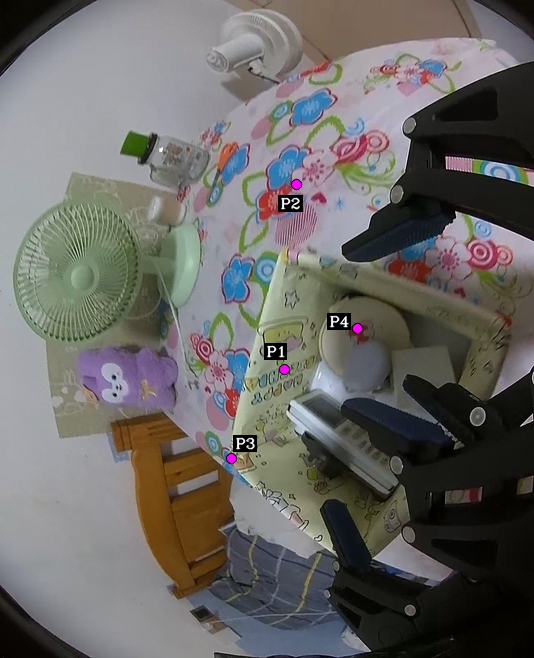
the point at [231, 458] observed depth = 21.3 cm.
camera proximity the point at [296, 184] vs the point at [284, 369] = The point at [284, 369].
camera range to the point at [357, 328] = 18.7 cm.
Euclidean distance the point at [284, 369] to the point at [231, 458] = 10.1 cm.
